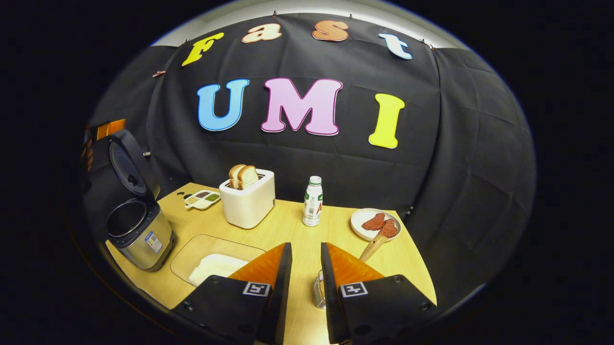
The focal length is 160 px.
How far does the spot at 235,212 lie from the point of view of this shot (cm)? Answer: Depth: 44.4 cm.
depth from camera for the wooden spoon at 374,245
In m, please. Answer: Its depth is about 0.231 m.
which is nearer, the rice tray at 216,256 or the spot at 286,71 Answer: The rice tray at 216,256 sits closer.
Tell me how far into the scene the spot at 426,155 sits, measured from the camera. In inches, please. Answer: Looks like 26.0 in.
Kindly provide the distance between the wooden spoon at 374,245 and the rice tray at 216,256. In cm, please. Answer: About 37.5 cm, straight-line.
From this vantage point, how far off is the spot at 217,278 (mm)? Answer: Roughly 61 mm from the viewpoint.
